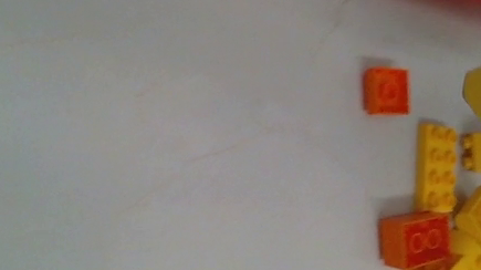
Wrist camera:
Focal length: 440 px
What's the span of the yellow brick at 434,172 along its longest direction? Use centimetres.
The longest side of the yellow brick at 434,172 is approximately 6.2 cm.
